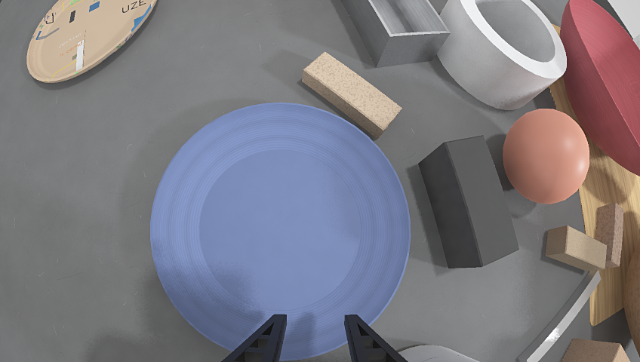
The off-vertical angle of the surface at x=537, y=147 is 29 deg.
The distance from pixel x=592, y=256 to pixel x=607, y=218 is 53mm.
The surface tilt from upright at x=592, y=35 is 38 deg.
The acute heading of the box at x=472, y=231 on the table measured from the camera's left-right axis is 76 deg.
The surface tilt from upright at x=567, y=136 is 68 deg.
